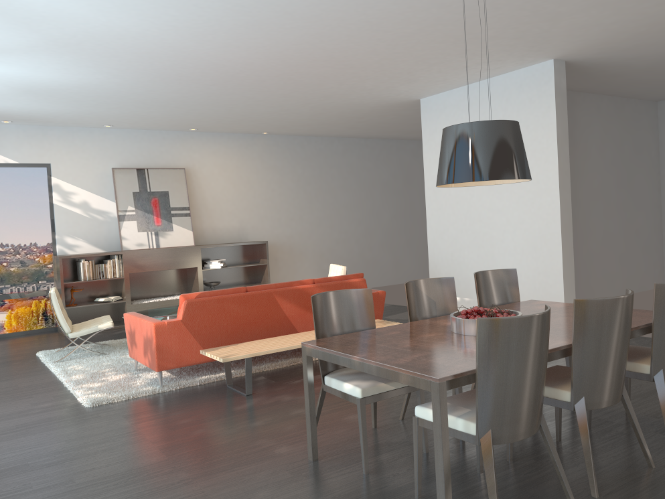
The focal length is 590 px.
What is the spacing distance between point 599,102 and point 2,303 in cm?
949

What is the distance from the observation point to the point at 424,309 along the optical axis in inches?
170

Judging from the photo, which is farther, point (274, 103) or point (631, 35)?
point (274, 103)

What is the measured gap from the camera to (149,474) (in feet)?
11.5

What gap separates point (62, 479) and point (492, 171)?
307 centimetres

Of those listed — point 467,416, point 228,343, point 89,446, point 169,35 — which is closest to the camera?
point 467,416

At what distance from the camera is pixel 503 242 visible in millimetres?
7581

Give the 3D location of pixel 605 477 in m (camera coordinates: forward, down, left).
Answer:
(3.13, 1.20, -1.43)

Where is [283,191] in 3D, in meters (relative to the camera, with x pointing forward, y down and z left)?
(11.37, -1.10, 0.94)

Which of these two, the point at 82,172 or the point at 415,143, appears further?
the point at 415,143

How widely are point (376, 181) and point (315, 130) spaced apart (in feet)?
7.21

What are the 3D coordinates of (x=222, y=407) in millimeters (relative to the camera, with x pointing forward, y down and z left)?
(4736, 1256, 873)

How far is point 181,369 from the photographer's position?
5949 mm

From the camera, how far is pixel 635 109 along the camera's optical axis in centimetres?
966

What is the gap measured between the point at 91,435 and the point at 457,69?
5.46 metres

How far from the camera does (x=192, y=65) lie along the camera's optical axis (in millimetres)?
6195

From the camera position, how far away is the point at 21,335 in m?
8.93

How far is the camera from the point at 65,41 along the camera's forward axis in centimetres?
522

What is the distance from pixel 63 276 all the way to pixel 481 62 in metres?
6.75

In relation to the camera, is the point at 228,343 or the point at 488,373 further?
the point at 228,343

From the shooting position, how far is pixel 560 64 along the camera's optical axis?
22.5 ft

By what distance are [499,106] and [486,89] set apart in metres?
0.32

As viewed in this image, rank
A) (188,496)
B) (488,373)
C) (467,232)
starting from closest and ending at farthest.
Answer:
(488,373) → (188,496) → (467,232)
